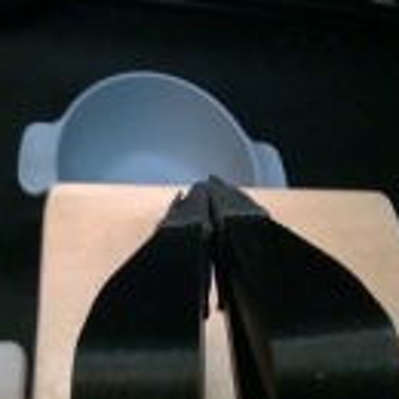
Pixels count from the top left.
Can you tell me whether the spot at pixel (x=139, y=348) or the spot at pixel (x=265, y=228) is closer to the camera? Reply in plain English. The spot at pixel (x=139, y=348), by the look of it.
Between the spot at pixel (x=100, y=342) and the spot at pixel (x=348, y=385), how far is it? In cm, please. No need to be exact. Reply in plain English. It's about 4 cm.
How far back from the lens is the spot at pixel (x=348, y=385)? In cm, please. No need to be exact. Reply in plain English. I'd estimate 7 cm.
